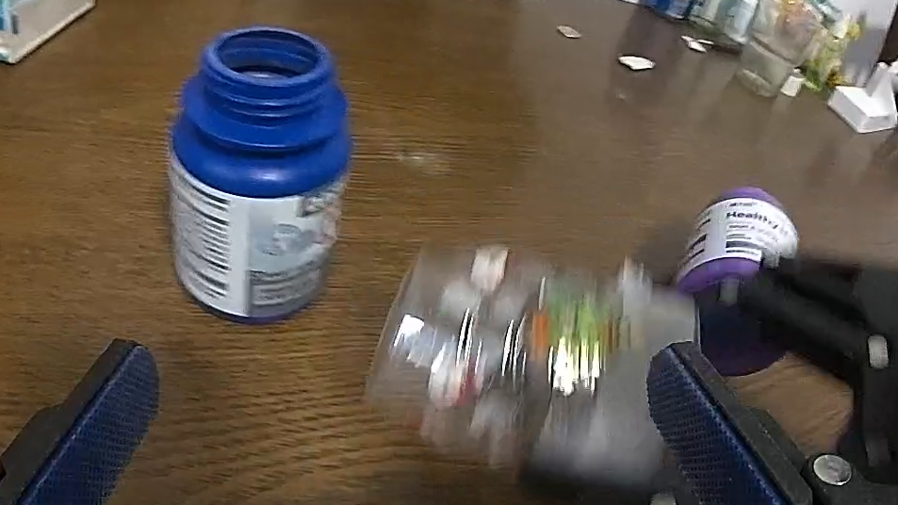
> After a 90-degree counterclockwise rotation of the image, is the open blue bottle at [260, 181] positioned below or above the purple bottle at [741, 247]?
below
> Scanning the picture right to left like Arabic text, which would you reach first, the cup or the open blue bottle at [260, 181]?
the cup
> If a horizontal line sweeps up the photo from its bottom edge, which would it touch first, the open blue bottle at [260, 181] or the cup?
the cup
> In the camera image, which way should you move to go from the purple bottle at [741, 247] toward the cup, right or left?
left
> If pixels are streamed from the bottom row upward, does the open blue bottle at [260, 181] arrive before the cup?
no
